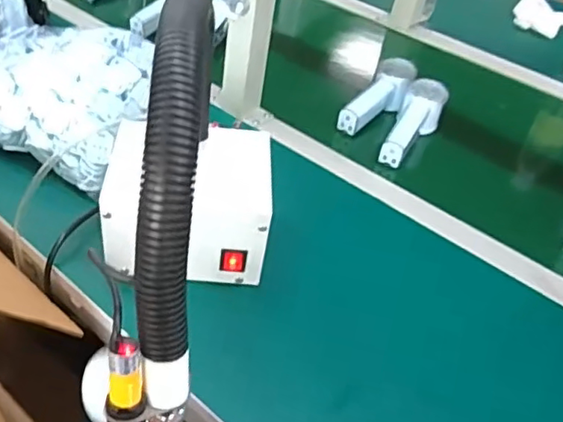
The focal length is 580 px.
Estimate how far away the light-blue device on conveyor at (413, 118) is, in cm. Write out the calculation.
Endpoints: (435, 80), (393, 169)
Real size ≈ 13.3 cm
Apparent size = √((435 − 393)² + (169 − 80)²) = 98 px
Distance from the camera = focal length × real size / apparent size = 580 × 13.3 / 98 = 78.7 cm
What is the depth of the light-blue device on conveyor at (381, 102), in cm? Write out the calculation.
Endpoints: (411, 62), (347, 135)
Real size ≈ 13.9 cm
Apparent size = √((411 − 347)² + (135 − 62)²) = 97 px
Distance from the camera = focal length × real size / apparent size = 580 × 13.9 / 97 = 83.1 cm
